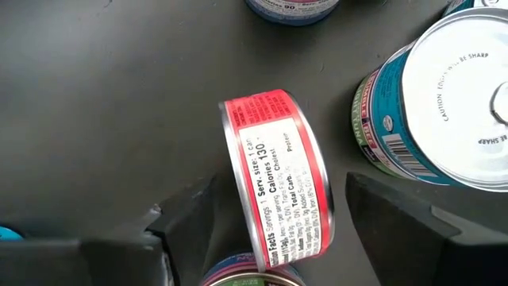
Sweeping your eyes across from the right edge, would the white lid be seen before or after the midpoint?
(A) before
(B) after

(A)

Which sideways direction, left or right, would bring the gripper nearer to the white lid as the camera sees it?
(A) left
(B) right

(B)

